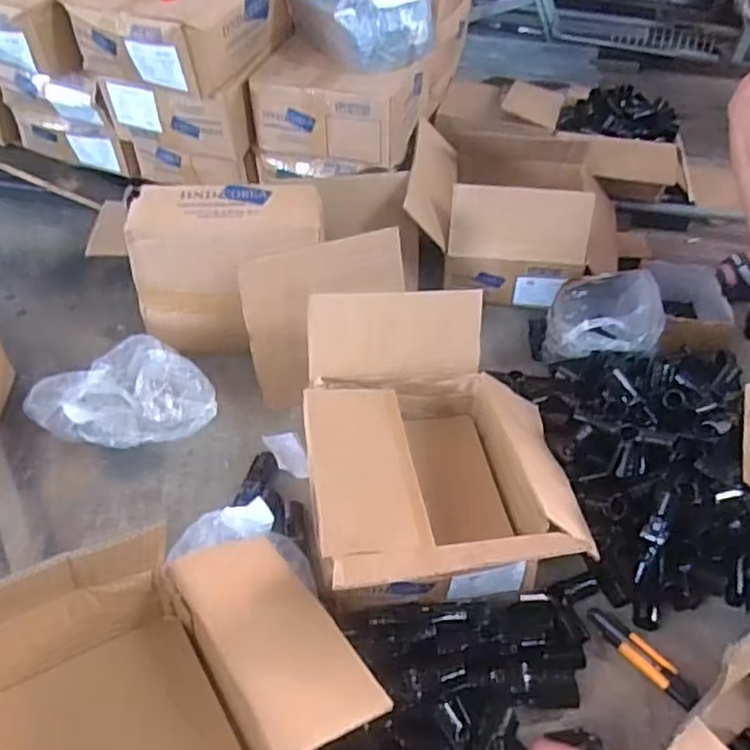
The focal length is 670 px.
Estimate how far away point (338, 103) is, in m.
1.240
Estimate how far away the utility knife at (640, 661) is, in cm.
82.9
